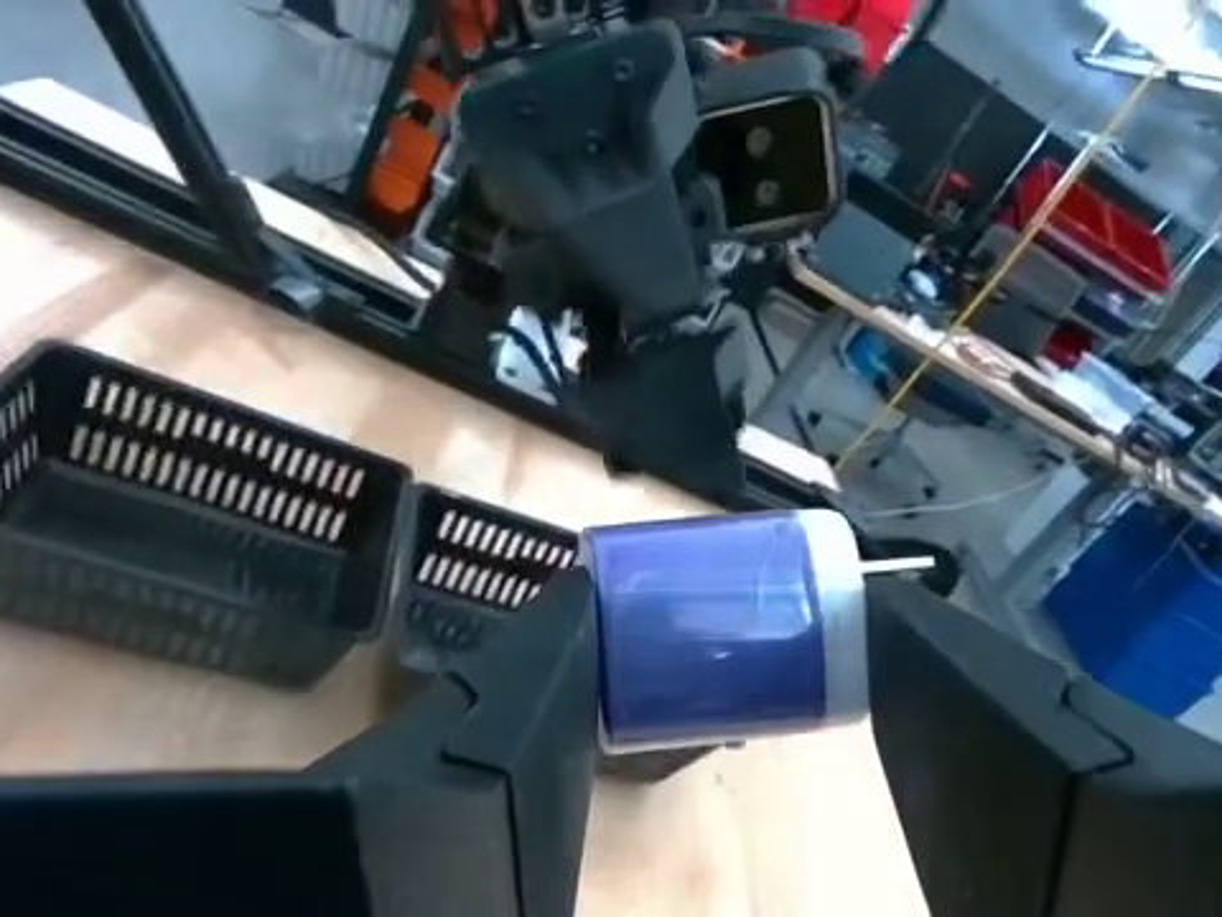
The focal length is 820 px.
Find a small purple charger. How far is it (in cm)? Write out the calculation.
Position in the image: (719, 625)
Endpoints: (752, 513), (774, 731)
Size in the image = sqrt((774 - 752)**2 + (731 - 513)**2) = 219 px
Physical size ~ 2.4 cm
Depth = focal length * physical size / size in the image = 820 * 2.4 / 219 = 9.0 cm
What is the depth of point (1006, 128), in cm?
430.2
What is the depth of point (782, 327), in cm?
372.6
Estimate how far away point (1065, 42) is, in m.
4.469
